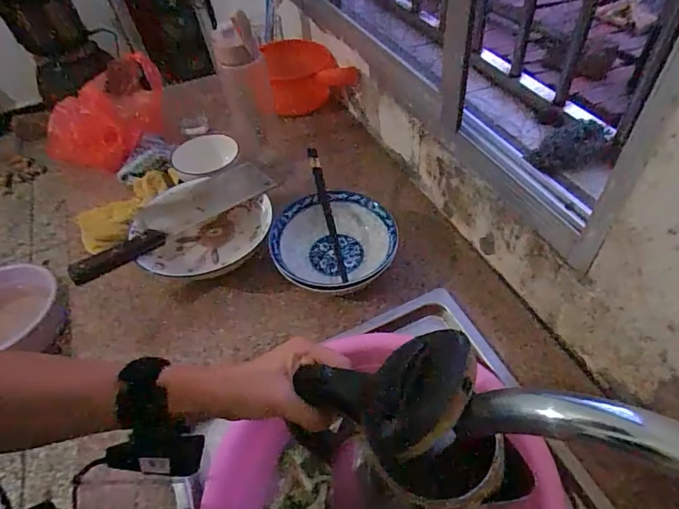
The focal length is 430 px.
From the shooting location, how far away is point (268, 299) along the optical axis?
2.049 ft

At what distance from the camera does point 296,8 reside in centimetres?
88.2

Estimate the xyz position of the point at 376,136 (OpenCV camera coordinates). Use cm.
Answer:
(7.7, -23.7, 85.0)

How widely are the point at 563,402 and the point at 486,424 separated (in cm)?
4.5

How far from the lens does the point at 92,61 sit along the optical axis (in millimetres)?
1783

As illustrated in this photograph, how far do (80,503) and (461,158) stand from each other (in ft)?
2.002

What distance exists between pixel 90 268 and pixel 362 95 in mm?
543

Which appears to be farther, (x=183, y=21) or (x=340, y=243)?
(x=183, y=21)

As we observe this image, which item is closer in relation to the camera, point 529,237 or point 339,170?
point 529,237

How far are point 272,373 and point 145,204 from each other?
1.456 ft

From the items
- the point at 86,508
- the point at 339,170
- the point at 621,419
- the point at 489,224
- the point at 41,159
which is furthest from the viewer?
the point at 41,159

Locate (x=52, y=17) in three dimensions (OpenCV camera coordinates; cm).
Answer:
(-103.5, -86.4, 166.6)

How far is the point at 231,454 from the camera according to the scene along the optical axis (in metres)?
0.511

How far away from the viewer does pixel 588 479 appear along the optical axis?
1.428 ft

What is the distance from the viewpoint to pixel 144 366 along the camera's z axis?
1.190ft

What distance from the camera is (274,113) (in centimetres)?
93.0

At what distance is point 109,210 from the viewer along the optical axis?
29.67 inches

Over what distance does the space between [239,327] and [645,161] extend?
507mm

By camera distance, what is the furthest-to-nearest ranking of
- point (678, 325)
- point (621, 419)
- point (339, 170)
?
point (339, 170) → point (678, 325) → point (621, 419)

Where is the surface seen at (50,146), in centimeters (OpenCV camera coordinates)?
(-50.5, -19.2, 81.0)

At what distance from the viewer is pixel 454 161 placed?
0.613 meters

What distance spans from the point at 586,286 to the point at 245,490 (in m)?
0.455

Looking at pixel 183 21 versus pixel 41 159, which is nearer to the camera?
pixel 183 21
